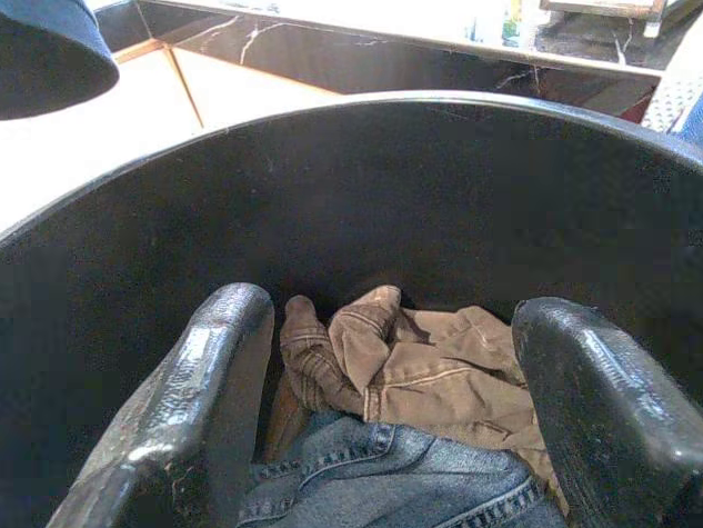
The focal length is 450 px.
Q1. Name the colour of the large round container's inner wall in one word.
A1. Black

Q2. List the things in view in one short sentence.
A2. There are two dark gripper fingers, a black container, a crumpled tan garment, a blue denim garment and a dark veined ledge.

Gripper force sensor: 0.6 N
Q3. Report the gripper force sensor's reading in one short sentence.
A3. The gripper force sensor reads 0.6 N.

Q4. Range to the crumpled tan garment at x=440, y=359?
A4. 27.6 cm

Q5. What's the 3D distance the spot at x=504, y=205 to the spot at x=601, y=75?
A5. 24.6 cm

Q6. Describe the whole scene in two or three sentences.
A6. The view looks down into a large dark container with a curved rim, where a crumpled tan garment and a piece of blue denim lie at the bottom. Two dark gripper fingers reach in from the lower left and right. Beyond the rim are a bright pale surface and a dark band with pale, marble-like veins.

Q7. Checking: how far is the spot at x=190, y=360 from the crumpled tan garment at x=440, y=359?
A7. 22.7 cm

